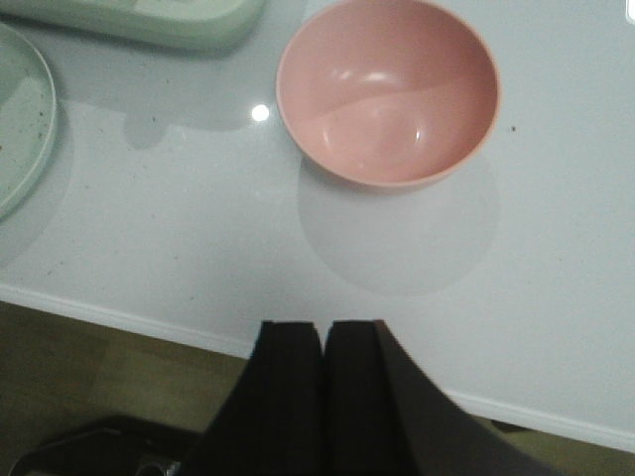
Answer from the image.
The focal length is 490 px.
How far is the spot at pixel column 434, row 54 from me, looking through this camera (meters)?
The spot at pixel column 434, row 54 sits about 0.325 meters away.
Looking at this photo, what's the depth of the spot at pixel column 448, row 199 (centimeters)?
Depth: 33.1 centimeters.
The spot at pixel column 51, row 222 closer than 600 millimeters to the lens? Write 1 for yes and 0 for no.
1
